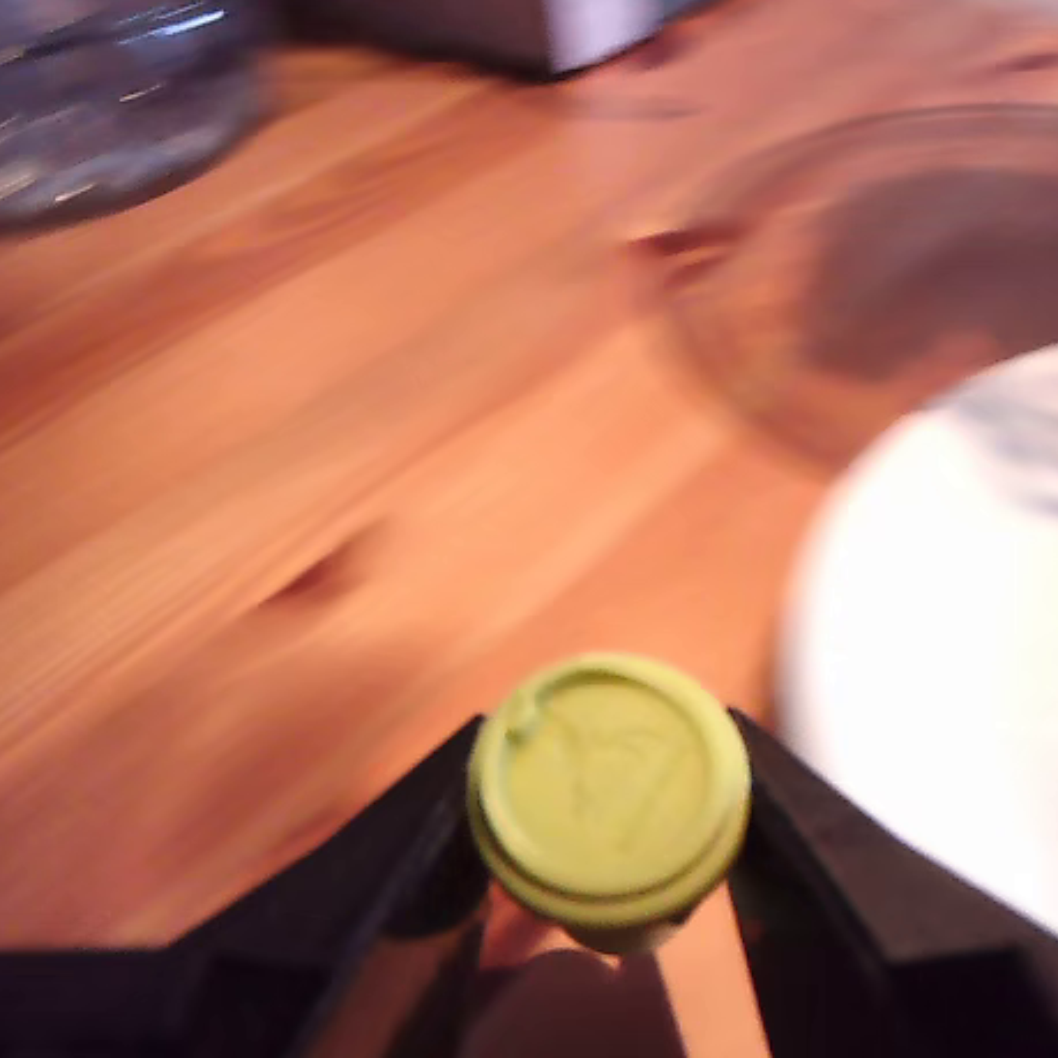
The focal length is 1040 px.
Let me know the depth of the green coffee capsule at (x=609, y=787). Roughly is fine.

It's roughly 11 centimeters from the lens.

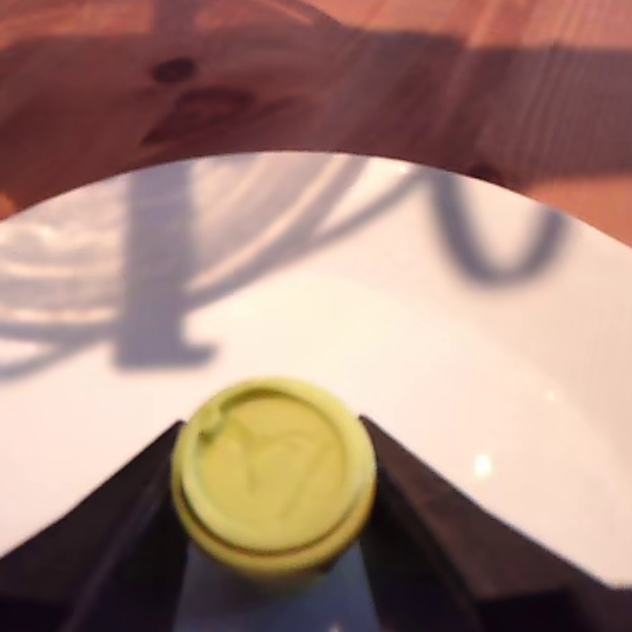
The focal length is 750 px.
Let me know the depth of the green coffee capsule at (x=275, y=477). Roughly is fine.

It's roughly 11 centimeters from the lens.

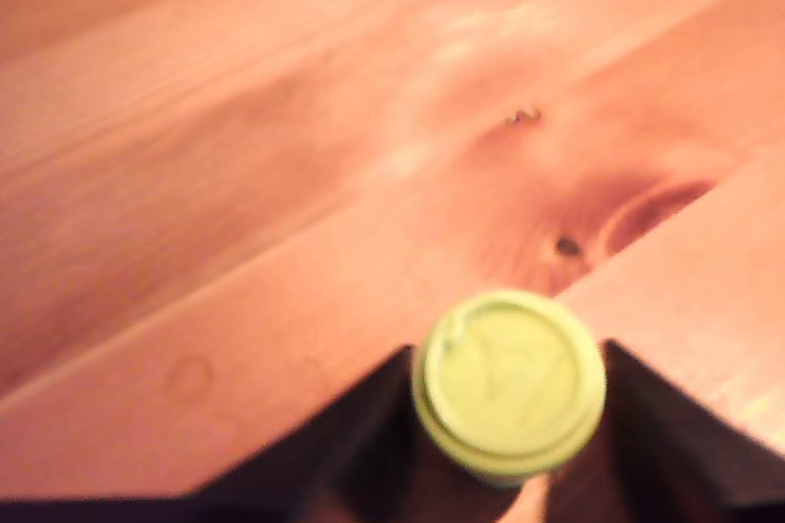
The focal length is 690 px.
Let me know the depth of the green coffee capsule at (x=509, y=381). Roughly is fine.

It's roughly 11 centimeters from the lens.

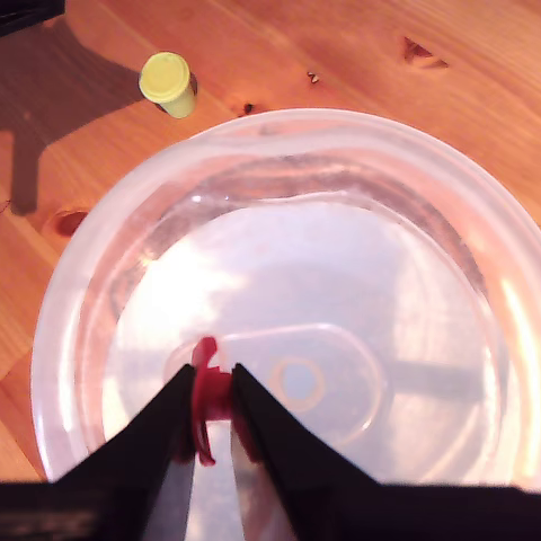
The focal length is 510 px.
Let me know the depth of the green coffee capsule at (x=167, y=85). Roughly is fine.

It's roughly 30 centimeters from the lens.

